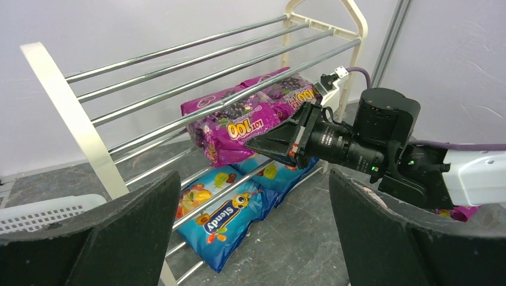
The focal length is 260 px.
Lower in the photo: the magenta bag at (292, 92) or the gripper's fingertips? The gripper's fingertips.
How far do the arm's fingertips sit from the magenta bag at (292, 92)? 15.1 inches.
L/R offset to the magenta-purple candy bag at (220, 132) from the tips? 2.2 inches to the left.
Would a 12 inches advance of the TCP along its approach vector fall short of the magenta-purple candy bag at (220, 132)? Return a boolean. False
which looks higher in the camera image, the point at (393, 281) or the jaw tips The jaw tips.
